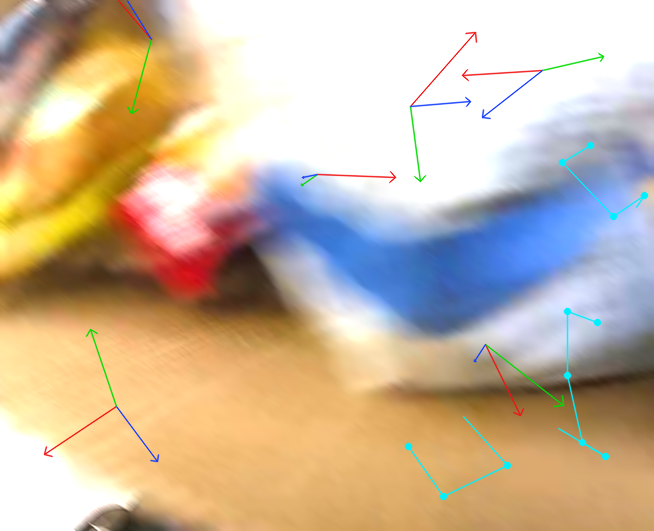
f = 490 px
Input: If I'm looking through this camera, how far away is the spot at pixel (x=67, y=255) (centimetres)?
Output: 12.3 cm
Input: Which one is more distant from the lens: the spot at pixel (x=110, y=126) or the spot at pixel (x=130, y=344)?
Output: The spot at pixel (x=110, y=126)
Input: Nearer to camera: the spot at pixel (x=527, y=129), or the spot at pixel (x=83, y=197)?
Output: The spot at pixel (x=527, y=129)
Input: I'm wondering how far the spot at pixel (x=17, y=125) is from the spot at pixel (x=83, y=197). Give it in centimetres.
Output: 3.0 cm
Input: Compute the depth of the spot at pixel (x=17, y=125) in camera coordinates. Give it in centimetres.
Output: 11.2 cm
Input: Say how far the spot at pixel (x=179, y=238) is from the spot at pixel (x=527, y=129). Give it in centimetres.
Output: 9.0 cm
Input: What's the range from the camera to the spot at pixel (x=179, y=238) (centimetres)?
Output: 11.3 cm
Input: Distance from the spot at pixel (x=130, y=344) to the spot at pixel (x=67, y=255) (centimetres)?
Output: 4.8 cm
